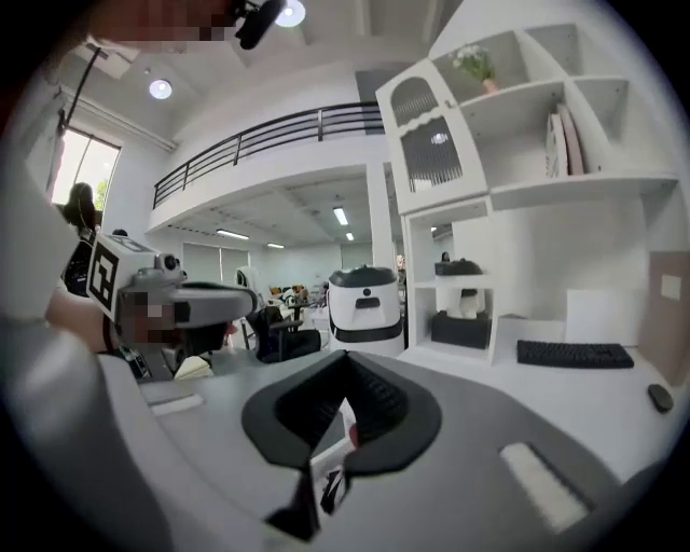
As far as I can tell, the spot at pixel (445, 215) is 1.7 ft from the camera.
Along the camera's viewing axis, the spot at pixel (323, 135) is 6.5 ft out.
Out of the spot at pixel (397, 349) and the spot at pixel (225, 162), closest to the camera is the spot at pixel (397, 349).
The spot at pixel (397, 349) and the spot at pixel (225, 162) sit about 11.6 ft from each other.
